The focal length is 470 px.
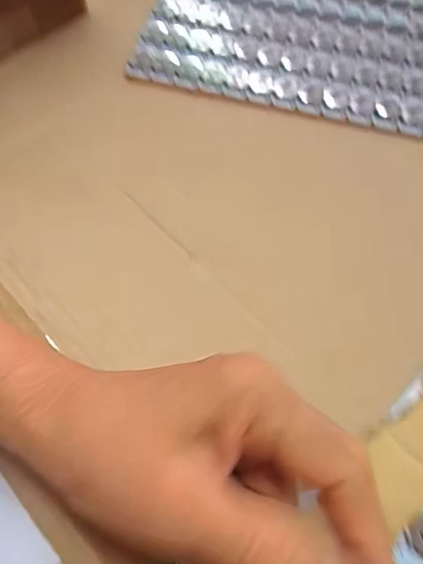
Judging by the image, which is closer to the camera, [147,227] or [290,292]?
[147,227]

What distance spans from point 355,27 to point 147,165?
8.09 inches

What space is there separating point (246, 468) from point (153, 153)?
0.23 metres

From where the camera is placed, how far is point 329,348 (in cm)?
36.6

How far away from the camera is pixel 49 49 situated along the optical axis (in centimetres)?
35.4

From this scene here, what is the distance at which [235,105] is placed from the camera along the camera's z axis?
335 millimetres

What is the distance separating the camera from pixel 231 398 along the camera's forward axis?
158mm

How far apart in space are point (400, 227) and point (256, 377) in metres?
0.23

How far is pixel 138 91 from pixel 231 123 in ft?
0.23

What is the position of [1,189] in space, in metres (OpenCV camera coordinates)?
(-0.135, -0.059, 0.302)

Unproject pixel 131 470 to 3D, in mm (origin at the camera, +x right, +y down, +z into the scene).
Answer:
(-26, 61, 153)

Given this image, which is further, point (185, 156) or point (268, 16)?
point (268, 16)

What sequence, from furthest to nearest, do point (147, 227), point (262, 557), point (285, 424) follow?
point (147, 227) > point (285, 424) > point (262, 557)

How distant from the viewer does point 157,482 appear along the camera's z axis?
0.487 feet

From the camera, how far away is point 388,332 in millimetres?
355

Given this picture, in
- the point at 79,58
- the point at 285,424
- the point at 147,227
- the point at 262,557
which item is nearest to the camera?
the point at 262,557

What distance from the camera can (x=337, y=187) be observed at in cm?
33.8

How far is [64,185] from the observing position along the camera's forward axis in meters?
0.31

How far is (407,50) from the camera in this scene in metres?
0.36

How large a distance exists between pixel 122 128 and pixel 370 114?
0.17 metres

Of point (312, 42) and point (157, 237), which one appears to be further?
point (312, 42)

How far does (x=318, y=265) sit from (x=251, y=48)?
0.564ft

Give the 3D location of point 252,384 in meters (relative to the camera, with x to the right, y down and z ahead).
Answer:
(0.014, 0.035, 0.159)
